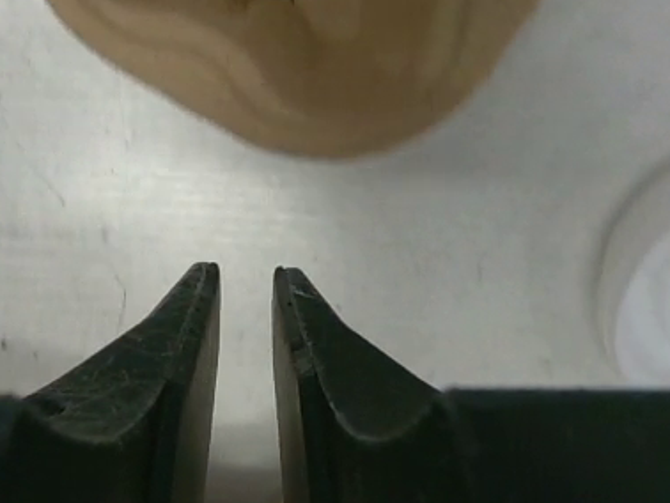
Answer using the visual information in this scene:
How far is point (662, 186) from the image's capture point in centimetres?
20.7

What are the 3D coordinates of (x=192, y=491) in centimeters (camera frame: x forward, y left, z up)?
(9.7, 2.0, -3.3)

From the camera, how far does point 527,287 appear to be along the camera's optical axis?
0.739ft

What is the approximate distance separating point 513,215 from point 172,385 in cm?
15.3

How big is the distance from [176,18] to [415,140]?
0.080 m

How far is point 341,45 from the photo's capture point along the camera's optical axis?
7.04 inches

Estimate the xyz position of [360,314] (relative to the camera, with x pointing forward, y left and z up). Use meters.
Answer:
(0.228, -0.008, -0.020)

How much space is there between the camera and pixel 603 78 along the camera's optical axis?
0.200m

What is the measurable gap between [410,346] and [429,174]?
0.058m

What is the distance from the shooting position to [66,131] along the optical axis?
20.0 cm

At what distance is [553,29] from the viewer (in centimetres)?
19.4

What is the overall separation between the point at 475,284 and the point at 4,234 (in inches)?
5.90

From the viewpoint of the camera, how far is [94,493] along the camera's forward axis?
0.158ft

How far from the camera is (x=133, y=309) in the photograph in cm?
22.5

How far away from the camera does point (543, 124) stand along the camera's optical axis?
20.5 cm

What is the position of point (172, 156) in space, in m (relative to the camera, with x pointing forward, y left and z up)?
(0.205, 0.049, 0.028)

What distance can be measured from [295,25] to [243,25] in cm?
1.6

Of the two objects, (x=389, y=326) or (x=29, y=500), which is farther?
(x=389, y=326)

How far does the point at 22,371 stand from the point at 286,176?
0.116 metres

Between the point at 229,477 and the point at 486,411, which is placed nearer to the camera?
the point at 486,411
